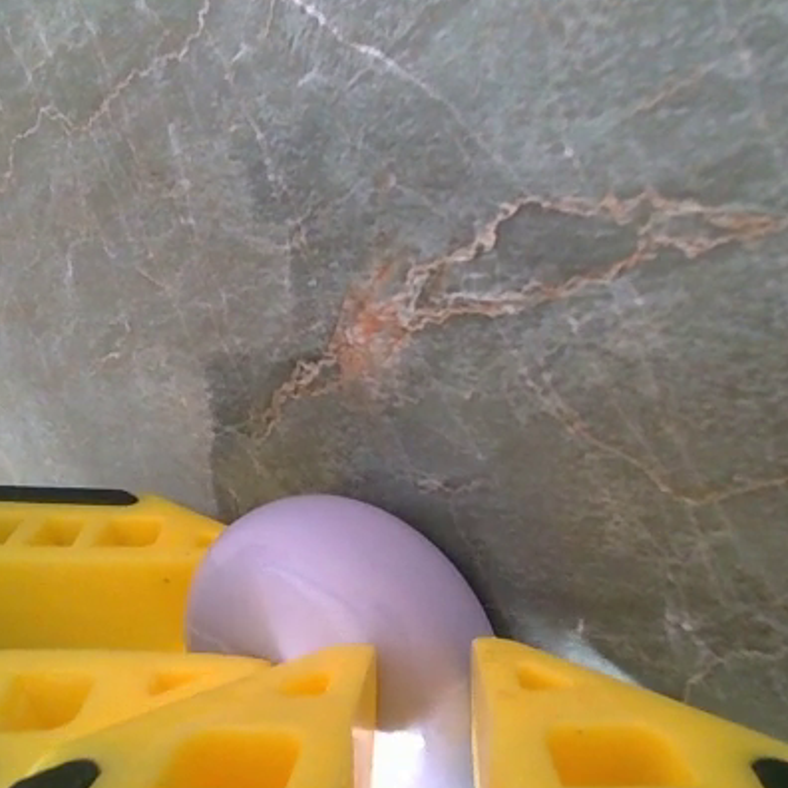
[request] Could you work out how far sideways the hand needs to shift to line up with the light purple earbud? (Unit: mm)
[reply] left: 14 millimetres
[request] Tell me how much farther the gripper must advance to line up with the light purple earbud. (Unit: mm)
[reply] 9 millimetres
[request] The light purple earbud: how far above or below the gripper axis, as the wrist camera sees it? (Unit: mm)
[reply] up: 8 millimetres
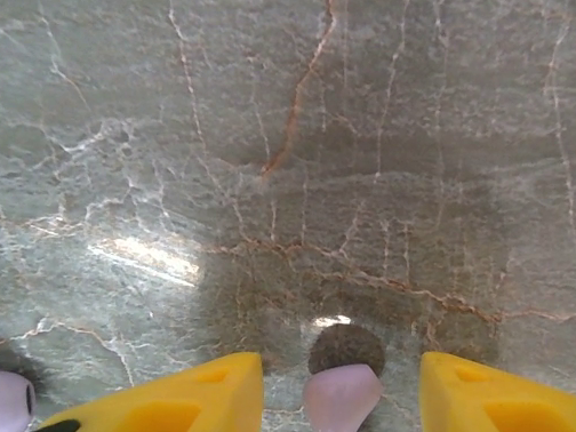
[request] Could you work out how far sideways the hand needs to shift to line up with the light purple earbud at (0, 396)? (Unit: mm)
[reply] left: 73 millimetres
[request] The light purple earbud at (0, 396): how far above or below the gripper axis, as the wrist camera sees it? (Unit: mm)
[reply] down: 6 millimetres
